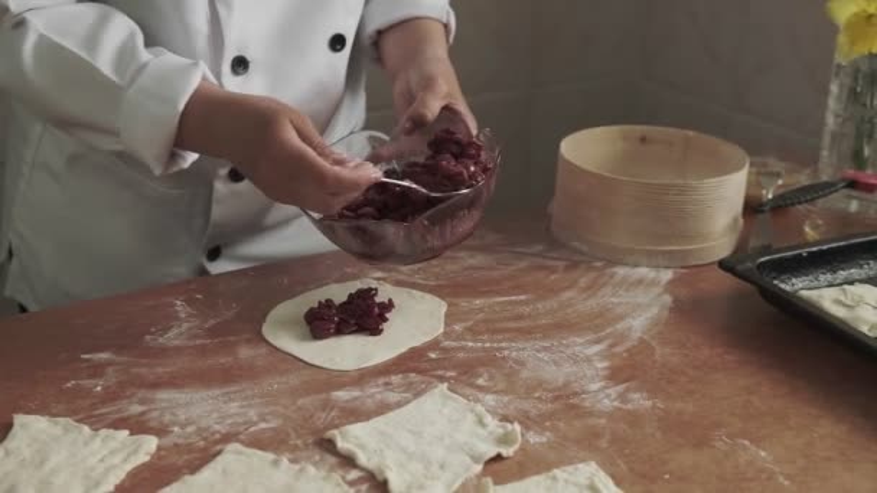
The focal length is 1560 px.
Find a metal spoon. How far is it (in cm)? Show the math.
Position in the image: (424, 191)
Edge pixels: (380, 180), (470, 189)
Span in pixels = sqrt((470 - 380)**2 + (189 - 180)**2) = 90 px
Actual span ~ 8.4 cm
Depth = focal length * actual span / span in pixels = 1560 * 8.4 / 90 = 145.6 cm
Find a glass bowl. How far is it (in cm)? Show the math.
Position in the image: (417, 229)
Edge pixels: (322, 232), (489, 198)
Span in pixels = sqrt((489 - 322)**2 + (232 - 198)**2) = 170 px
Actual span ~ 15.9 cm
Depth = focal length * actual span / span in pixels = 1560 * 15.9 / 170 = 145.9 cm
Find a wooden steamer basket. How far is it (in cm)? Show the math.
Position in the image: (649, 195)
Edge pixels: (556, 189), (743, 201)
Span in pixels = sqrt((743 - 556)**2 + (201 - 189)**2) = 187 px
Actual span ~ 19.6 cm
Depth = focal length * actual span / span in pixels = 1560 * 19.6 / 187 = 163.5 cm
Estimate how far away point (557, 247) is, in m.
1.66
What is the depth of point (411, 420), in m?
1.33
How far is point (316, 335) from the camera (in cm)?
144.9
